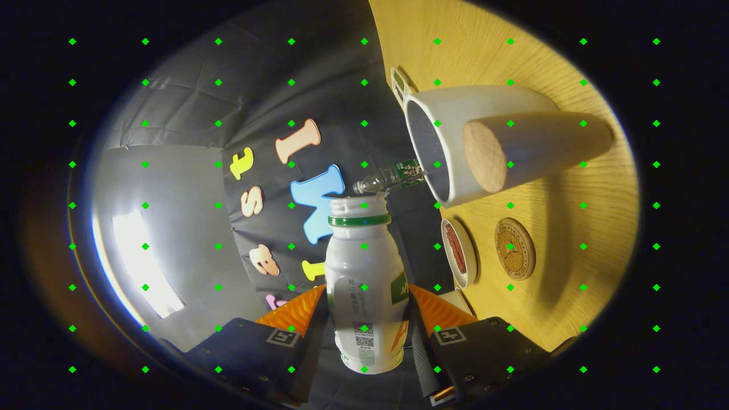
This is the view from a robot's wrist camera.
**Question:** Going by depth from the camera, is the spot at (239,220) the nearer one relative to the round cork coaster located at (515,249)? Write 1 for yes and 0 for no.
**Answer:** 0

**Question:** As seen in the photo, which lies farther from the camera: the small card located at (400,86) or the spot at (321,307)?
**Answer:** The small card located at (400,86)

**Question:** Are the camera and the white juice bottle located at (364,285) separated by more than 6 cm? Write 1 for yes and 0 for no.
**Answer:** 1

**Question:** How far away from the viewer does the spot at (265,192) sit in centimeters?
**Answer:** 97.5 cm

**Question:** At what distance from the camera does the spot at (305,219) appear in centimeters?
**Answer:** 90.0 cm

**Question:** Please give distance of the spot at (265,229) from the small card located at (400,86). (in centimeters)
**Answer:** 107.9 cm

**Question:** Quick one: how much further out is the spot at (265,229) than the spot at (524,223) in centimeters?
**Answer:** 89.0 cm

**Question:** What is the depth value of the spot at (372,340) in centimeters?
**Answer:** 9.5 cm

